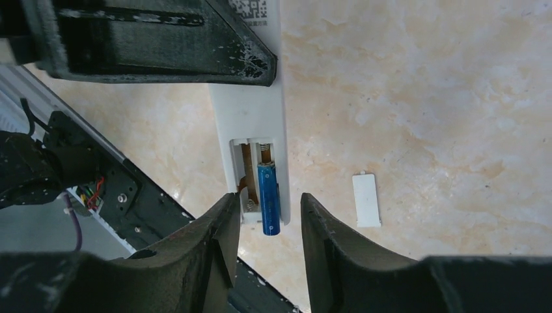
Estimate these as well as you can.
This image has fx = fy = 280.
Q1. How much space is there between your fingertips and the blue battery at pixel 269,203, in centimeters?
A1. 1.2 centimeters

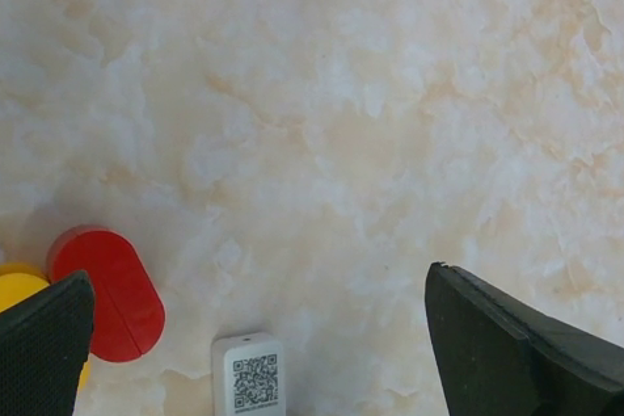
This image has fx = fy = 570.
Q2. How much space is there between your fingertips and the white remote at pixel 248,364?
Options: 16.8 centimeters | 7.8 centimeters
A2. 16.8 centimeters

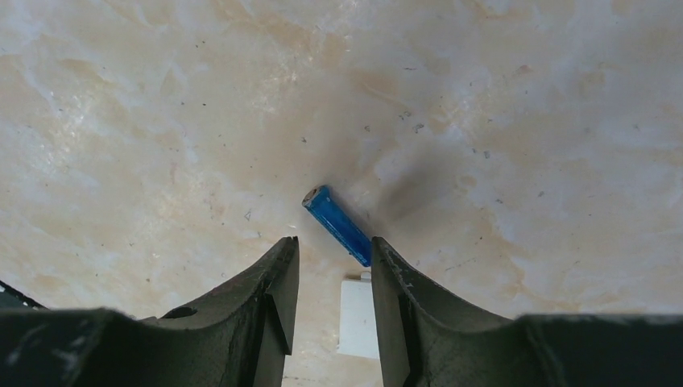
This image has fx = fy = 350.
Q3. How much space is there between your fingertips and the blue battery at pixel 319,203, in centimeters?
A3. 1.8 centimeters

